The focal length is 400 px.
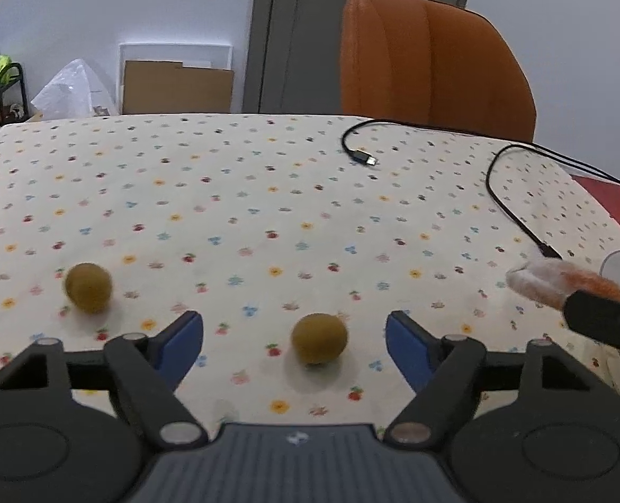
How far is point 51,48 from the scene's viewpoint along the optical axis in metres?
1.189

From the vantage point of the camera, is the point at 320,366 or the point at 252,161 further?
the point at 252,161

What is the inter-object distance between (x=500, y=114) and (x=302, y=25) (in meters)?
1.026

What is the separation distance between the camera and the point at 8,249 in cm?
20.2

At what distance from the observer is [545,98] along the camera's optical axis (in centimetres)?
103.3

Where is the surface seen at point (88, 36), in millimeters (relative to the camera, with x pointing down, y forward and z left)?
(-842, 1206, 877)

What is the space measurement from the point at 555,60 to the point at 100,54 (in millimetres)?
1661

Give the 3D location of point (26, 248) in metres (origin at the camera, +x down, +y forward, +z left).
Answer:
(0.002, 0.207, 0.183)

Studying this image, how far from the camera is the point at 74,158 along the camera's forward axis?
29.1 centimetres

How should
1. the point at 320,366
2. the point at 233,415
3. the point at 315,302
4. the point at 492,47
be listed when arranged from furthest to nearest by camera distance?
the point at 492,47 > the point at 315,302 > the point at 320,366 > the point at 233,415

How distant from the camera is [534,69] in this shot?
3.462ft

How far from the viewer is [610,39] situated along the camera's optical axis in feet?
2.354

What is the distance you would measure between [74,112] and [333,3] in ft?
3.524

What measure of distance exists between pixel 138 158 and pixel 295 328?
214 millimetres

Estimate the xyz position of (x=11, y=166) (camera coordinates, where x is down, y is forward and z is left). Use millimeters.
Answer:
(-71, 268, 264)

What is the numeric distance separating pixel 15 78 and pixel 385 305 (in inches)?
68.27

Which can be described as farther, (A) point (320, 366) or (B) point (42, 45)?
(B) point (42, 45)

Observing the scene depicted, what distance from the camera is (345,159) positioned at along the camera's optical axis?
0.358 meters

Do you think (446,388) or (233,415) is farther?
(233,415)

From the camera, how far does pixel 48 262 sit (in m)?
0.204

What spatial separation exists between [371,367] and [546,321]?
13.8 centimetres

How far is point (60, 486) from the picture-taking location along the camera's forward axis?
42 millimetres

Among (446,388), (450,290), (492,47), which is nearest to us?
(446,388)
